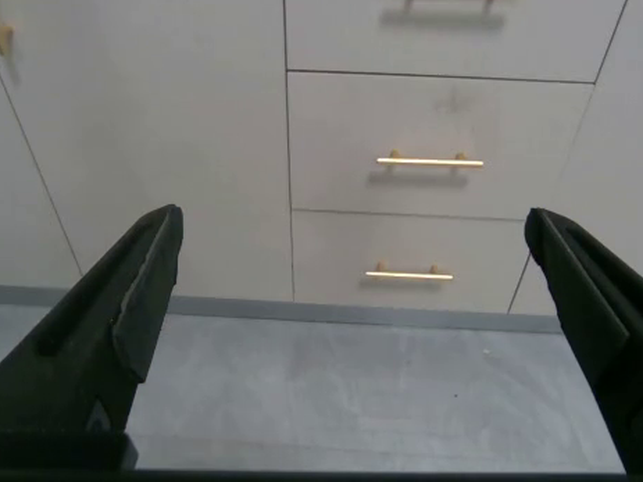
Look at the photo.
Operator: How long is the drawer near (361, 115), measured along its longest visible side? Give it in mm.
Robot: 407 millimeters
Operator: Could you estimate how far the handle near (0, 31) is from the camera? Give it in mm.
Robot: 587 millimeters
